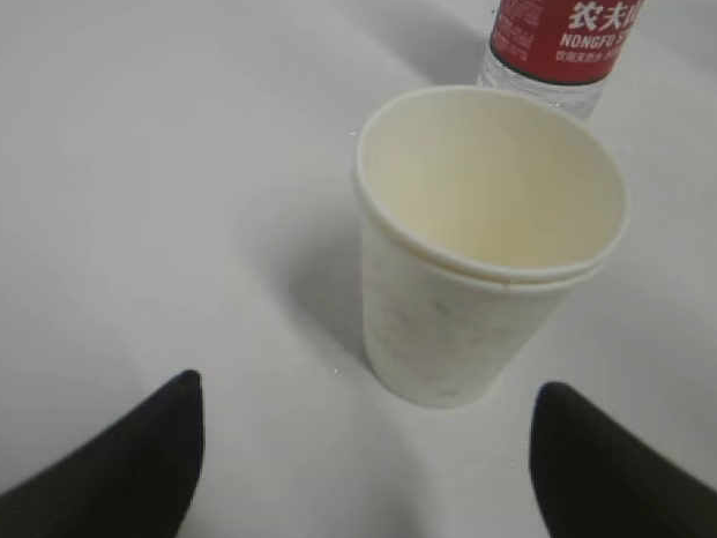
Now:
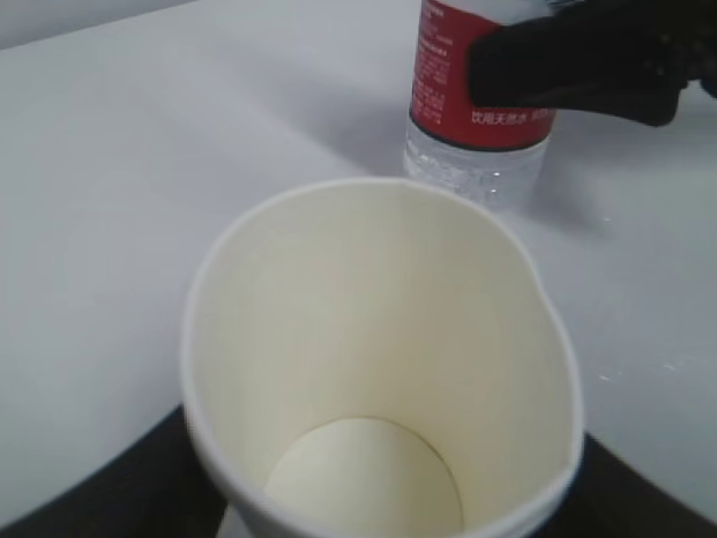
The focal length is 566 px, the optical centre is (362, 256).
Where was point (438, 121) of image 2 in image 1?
[523, 58]
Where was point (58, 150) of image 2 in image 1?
[198, 49]
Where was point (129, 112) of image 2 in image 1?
[253, 21]
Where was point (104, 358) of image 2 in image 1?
[245, 213]
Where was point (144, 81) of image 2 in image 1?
out of view
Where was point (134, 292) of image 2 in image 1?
[264, 169]
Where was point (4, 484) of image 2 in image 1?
[183, 283]
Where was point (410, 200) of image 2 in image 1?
[501, 111]
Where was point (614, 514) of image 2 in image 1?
on the gripper
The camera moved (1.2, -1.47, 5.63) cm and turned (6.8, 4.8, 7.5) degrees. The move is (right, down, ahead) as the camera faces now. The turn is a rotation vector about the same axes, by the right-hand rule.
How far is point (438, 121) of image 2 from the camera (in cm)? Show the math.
Same point in image 1: (523, 58)
Lens distortion: small
Corrected for the turn = (523, 58) rotated by (-6.8, -4.8, -7.5) degrees = (447, 118)
Parallax in x = 447 - 438 = 9 px, too small to triangulate
Depth by eye ≈ 23.8 cm
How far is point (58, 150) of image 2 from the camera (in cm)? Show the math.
Same point in image 1: (198, 49)
Lens distortion: small
Corrected for the turn = (198, 49) rotated by (-6.8, -4.8, -7.5) degrees = (130, 143)
Parallax in x = 130 - 58 = 72 px
Pixels from centre = 130 - 362 = -232 px
Depth = (focal length * move right - pixels from centre * move ahead) / parallax = (566 * 1.2 - (-232) * 5.63) / 72 = (679.2 - (-1306.16)) / 72 = 1985.36 / 72 = 27.6 cm
